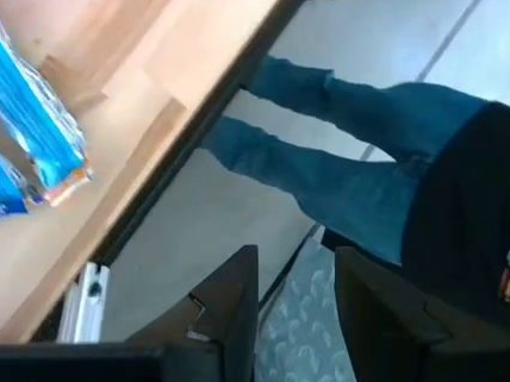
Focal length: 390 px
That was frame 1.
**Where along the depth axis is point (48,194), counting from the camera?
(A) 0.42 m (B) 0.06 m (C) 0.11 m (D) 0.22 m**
(D)

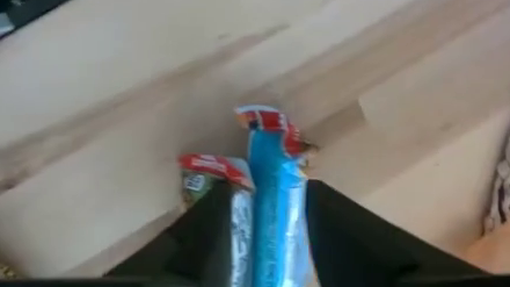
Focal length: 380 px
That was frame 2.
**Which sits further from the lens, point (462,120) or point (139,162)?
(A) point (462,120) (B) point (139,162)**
(A)

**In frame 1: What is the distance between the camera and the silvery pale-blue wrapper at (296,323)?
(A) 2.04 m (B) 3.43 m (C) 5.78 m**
(A)

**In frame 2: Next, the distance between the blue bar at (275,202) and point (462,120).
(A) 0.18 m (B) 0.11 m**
(B)

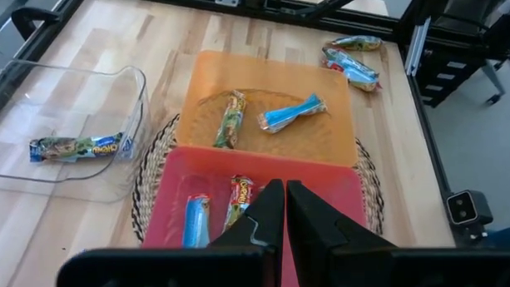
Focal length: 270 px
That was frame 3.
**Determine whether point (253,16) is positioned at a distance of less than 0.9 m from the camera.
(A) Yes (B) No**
(A)

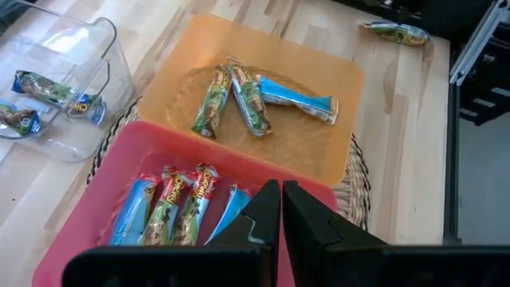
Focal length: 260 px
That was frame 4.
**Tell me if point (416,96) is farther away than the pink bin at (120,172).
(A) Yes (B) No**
(A)

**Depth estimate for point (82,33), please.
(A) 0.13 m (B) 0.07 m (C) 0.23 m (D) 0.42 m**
(D)

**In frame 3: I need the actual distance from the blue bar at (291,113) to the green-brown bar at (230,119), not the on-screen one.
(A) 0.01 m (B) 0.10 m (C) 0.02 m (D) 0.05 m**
(B)

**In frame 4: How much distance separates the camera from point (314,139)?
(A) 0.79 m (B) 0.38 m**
(B)

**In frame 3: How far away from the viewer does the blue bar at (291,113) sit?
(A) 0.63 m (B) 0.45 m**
(B)

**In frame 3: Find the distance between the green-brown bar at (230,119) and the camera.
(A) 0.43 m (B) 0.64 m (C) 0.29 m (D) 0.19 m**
(A)

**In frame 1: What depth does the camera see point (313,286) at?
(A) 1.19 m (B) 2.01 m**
(B)

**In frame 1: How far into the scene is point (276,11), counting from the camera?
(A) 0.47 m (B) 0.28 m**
(B)

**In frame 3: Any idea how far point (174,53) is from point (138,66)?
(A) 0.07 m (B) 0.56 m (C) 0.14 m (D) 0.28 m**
(A)

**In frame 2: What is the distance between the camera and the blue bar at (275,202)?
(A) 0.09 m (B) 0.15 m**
(B)

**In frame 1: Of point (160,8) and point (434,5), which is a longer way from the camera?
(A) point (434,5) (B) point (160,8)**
(A)

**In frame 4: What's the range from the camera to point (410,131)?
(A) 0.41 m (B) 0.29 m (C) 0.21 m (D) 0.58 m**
(A)

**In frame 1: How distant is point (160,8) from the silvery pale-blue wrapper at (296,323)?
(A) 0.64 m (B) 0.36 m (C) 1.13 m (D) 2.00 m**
(D)

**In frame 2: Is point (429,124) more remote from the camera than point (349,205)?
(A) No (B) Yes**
(B)

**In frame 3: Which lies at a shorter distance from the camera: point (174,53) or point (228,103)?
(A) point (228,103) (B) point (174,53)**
(A)

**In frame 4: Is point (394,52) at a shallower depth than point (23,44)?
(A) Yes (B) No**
(B)

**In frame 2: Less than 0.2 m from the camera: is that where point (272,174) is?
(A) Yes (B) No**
(A)

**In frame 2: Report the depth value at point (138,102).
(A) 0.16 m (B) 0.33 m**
(A)

